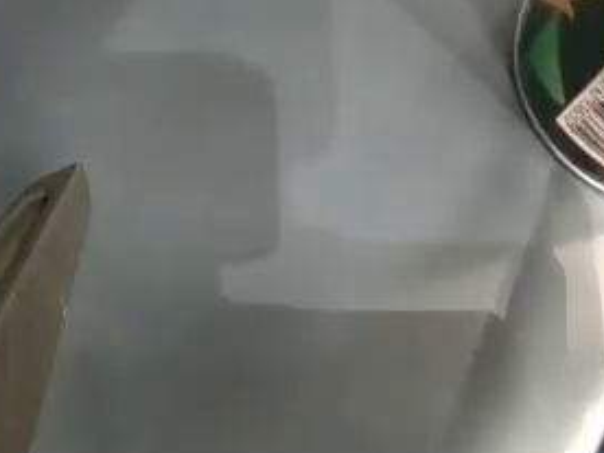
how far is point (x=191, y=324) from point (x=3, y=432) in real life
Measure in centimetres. 6.1 cm
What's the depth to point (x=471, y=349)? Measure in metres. 0.147 m
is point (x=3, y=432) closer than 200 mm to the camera yes
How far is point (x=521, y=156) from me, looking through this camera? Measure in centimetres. 15.5 cm
